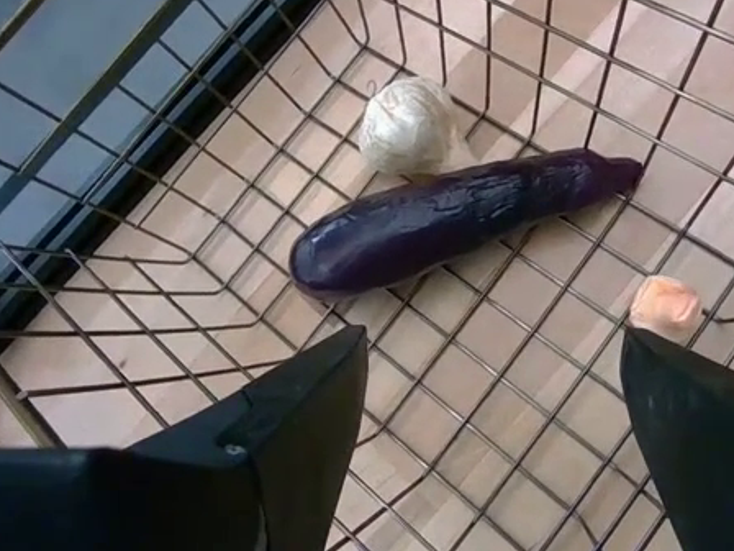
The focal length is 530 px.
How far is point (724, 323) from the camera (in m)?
0.228
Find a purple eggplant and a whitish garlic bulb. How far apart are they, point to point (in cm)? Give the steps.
Purple eggplant: pixel (459, 217), depth ~ 22.6 cm
Whitish garlic bulb: pixel (405, 123), depth ~ 23.8 cm
Gap in the image plane ~ 4.9 cm
Depth gap = 23.8 - 22.6 = 1.2 cm
Straight-line distance = sqrt(gap in the image plane**2 + depth gap**2) = sqrt(4.9**2 + 1.2**2) = 5.0 cm
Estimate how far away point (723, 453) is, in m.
0.071
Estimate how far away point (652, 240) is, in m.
0.243
